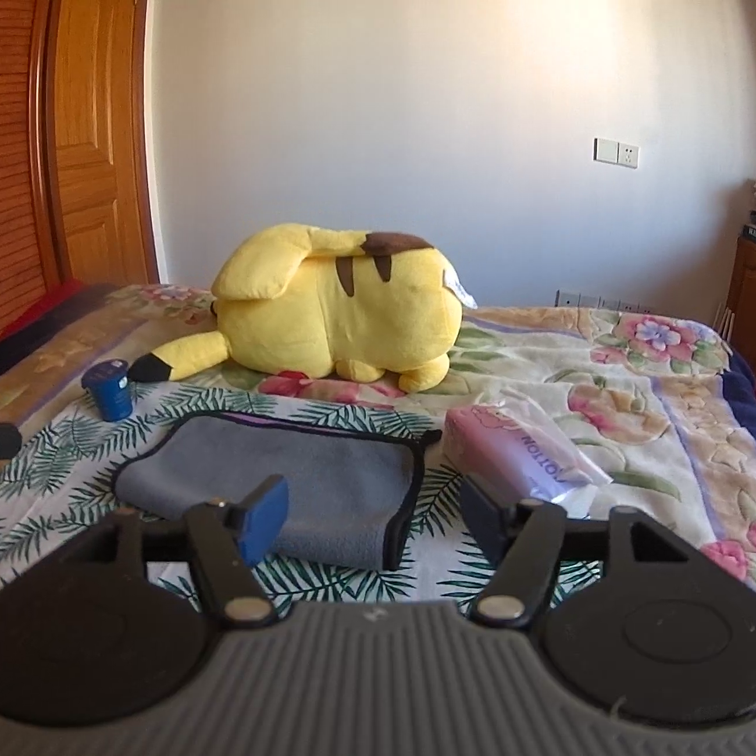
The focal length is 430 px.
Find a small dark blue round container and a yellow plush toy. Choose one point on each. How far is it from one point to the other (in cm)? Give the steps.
Small dark blue round container: at (107, 384), depth ~ 46.8 cm
Yellow plush toy: at (311, 300), depth ~ 60.4 cm
Gap across the image ~ 27.4 cm
Depth gap = 60.4 - 46.8 = 13.6 cm
Straight-line distance = sqrt(gap across the image**2 + depth gap**2) = sqrt(27.4**2 + 13.6**2) = 30.6 cm
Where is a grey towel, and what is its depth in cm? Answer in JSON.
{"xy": [353, 487], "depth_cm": 40.0}
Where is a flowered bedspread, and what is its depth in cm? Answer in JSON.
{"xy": [634, 387], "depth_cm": 60.6}
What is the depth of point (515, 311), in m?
0.825
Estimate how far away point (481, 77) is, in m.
1.181
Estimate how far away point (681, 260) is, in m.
1.280
